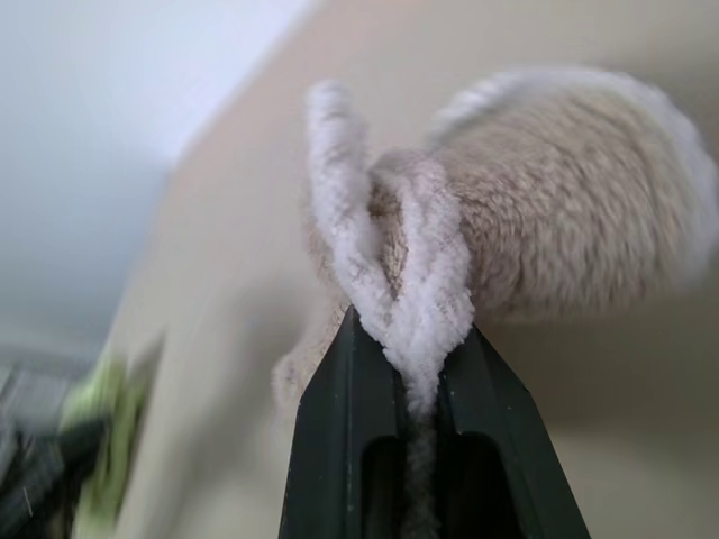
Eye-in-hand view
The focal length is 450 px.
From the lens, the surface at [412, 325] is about 65 millimetres away.
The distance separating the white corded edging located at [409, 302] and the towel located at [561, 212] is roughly 34 millimetres.
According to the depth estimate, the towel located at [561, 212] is 77 millimetres from the camera.
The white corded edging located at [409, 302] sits 66 millimetres from the camera.
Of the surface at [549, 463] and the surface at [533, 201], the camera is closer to the surface at [549, 463].
